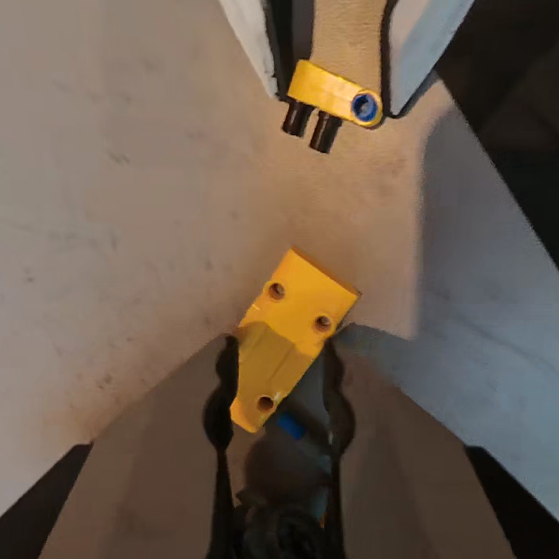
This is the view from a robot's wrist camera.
In this image, which is closer: point (x=310, y=315) or point (x=169, y=398)?
1) point (x=169, y=398)
2) point (x=310, y=315)
Answer: 1
How far is point (x=501, y=90) from where the picture was taken?
1) 26 cm
2) 55 cm
3) 117 cm
Answer: 1
How far apart are point (x=310, y=315) and point (x=432, y=116) in real space, point to point?
1) 2 cm
2) 3 cm
3) 6 cm
4) 4 cm
Answer: 3
Tell me the distance from the viewpoint to point (x=432, y=116).
1) 30 cm
2) 43 cm
3) 20 cm
4) 14 cm
Answer: 4
